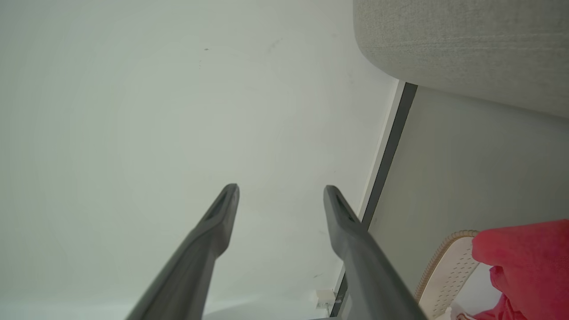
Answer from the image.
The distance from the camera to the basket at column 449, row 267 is 401 millimeters.
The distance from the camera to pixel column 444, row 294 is 430 millimeters.
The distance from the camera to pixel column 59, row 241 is 724 millimeters.
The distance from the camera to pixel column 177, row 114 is 585 millimeters.
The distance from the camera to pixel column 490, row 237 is 276 millimeters.
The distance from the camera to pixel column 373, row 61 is 335 millimeters.
